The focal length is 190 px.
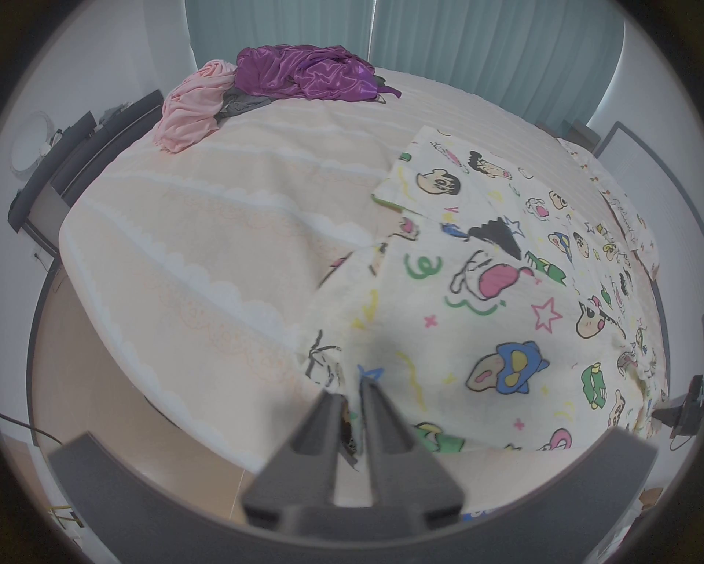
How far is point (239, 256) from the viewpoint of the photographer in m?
0.113

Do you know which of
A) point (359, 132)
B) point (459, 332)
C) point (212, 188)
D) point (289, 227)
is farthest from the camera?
point (359, 132)

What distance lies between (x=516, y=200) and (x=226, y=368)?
312 millimetres

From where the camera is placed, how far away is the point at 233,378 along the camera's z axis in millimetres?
84

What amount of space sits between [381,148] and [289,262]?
0.575 ft

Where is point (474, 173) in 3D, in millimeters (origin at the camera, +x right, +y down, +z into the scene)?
(145, -127, 180)

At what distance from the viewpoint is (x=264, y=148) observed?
0.182 meters

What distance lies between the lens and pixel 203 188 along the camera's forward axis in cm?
14.7

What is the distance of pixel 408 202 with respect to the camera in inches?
5.62

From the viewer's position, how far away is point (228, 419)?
0.248ft

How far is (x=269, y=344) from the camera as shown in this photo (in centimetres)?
9.2

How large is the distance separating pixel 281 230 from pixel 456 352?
129 millimetres

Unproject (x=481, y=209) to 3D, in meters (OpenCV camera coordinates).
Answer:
(0.111, -0.061, 0.137)

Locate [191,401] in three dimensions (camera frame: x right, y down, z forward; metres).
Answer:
(-0.092, 0.069, 0.078)

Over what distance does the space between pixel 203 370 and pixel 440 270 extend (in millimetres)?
145

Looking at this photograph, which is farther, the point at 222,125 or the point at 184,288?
the point at 222,125

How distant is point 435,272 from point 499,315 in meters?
0.048

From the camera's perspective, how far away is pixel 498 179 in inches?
7.17

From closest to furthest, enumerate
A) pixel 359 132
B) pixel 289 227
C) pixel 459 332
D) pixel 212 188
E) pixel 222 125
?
pixel 459 332 < pixel 289 227 < pixel 212 188 < pixel 359 132 < pixel 222 125

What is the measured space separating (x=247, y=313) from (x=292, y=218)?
7.2 cm

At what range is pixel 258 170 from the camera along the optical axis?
0.160m

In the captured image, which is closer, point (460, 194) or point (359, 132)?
point (460, 194)
